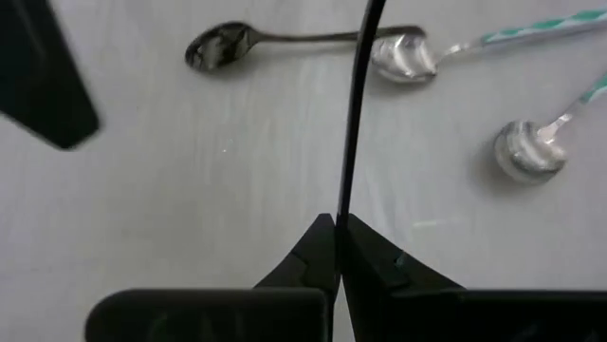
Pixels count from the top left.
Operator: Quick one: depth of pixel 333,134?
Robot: 194 millimetres
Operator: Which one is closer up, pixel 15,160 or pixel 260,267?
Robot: pixel 260,267
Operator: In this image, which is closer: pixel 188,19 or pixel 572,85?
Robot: pixel 572,85
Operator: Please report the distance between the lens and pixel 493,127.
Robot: 188 millimetres
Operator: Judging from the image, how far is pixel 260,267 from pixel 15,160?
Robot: 183 millimetres
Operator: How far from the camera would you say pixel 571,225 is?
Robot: 165 millimetres
